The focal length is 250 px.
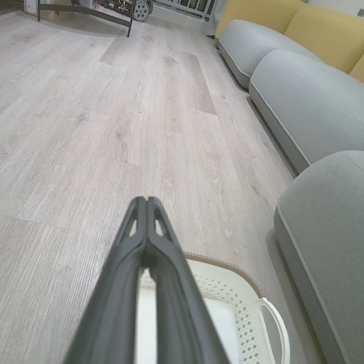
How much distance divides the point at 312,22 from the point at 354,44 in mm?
674

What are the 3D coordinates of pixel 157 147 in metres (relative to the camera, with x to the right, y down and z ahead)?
(-0.098, -0.135, 0.961)

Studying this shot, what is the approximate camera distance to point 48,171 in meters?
0.691

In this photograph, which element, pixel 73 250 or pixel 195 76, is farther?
pixel 195 76

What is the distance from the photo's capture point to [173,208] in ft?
2.485

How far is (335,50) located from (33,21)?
219.5 centimetres

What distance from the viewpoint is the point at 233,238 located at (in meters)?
0.752

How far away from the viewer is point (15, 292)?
44.6cm

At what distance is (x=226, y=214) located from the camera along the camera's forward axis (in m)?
0.819

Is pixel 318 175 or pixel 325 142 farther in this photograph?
pixel 325 142

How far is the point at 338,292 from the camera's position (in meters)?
0.510

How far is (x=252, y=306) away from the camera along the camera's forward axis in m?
0.467

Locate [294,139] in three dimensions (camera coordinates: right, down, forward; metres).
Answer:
(0.493, -0.190, 1.138)

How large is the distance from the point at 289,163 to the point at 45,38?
1623mm

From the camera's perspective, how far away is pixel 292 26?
242.1 cm

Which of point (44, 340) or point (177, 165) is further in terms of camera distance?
point (177, 165)

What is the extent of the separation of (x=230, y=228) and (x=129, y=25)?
6.487 ft
